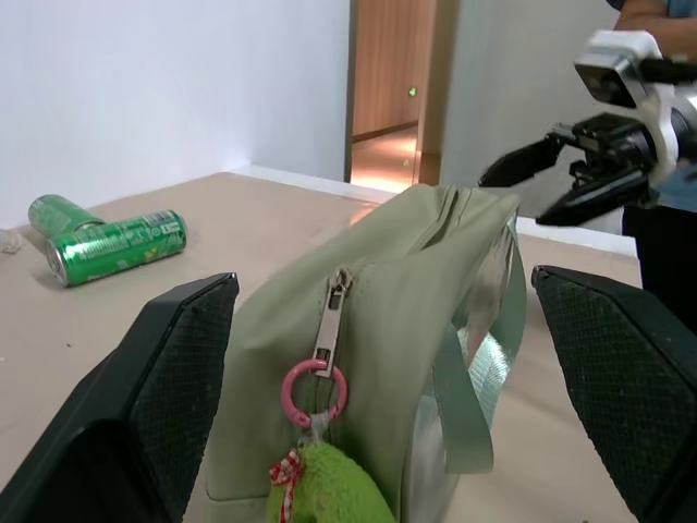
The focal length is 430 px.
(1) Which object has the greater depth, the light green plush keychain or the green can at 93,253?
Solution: green can
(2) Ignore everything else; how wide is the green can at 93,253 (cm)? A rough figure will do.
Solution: 5
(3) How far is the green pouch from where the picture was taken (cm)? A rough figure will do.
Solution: 15
